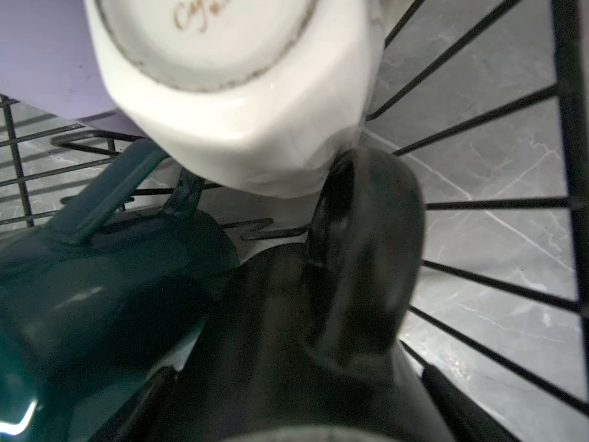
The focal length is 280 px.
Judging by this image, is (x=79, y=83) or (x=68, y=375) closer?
(x=68, y=375)

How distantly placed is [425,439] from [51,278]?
0.356 feet

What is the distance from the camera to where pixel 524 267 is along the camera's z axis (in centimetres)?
17.4

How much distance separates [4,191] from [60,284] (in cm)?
21.6

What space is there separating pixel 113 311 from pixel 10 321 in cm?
2.5

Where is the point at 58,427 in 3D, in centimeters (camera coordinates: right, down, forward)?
(-6.4, 5.2, 7.7)

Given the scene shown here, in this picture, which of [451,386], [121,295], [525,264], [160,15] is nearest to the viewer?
[160,15]

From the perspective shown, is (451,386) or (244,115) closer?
(244,115)

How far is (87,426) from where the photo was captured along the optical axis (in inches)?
3.37

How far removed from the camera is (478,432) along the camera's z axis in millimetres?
63

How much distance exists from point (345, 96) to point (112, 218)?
10.5cm

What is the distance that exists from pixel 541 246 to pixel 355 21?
0.189 meters

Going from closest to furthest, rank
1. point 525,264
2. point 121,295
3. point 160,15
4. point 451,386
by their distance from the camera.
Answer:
point 160,15
point 451,386
point 121,295
point 525,264

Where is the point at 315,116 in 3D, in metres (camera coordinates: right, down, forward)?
(0.005, -0.021, 0.062)

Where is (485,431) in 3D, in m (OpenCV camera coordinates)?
(0.042, 0.043, 0.062)

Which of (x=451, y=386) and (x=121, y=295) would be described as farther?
(x=121, y=295)

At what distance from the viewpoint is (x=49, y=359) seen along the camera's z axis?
0.077 metres

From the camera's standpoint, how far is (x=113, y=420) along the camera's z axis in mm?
67

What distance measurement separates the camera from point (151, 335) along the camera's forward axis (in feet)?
0.350

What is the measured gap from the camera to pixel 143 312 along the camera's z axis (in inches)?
4.14

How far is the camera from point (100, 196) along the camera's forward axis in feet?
0.349

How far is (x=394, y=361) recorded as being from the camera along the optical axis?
68mm
